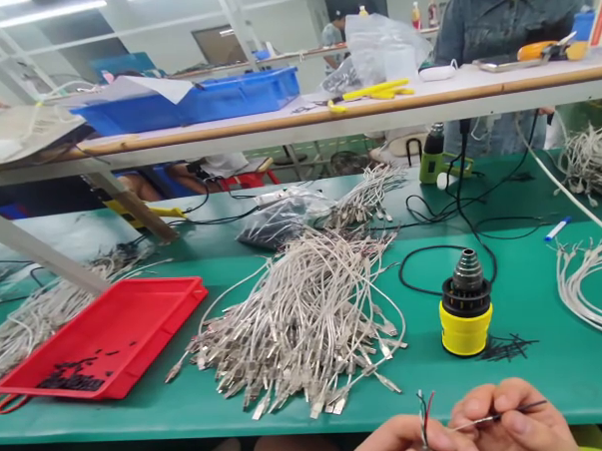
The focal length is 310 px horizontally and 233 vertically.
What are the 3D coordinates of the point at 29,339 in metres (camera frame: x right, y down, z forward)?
(-0.622, 0.374, 0.861)

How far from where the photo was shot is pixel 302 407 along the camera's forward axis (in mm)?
467

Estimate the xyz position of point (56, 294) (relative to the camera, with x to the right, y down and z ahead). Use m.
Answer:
(-0.661, 0.278, 1.038)

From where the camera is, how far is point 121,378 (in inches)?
24.33

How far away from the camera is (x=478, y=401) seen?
0.15 metres

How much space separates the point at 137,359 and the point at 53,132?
583 millimetres

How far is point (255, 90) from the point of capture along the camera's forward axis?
1.994 ft

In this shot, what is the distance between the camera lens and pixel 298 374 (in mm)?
492

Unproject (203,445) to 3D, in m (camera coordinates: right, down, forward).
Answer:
(-0.342, 0.998, 1.005)

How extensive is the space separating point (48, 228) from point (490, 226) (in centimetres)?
173.9

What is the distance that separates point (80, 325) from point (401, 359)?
2.595ft

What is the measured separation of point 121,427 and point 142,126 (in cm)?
69.2

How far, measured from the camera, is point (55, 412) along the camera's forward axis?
64.9 cm

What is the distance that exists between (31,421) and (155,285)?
0.41 metres

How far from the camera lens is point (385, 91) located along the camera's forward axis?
20.58 inches

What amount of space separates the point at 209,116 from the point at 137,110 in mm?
109

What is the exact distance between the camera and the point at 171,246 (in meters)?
1.20

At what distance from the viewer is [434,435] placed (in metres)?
0.14
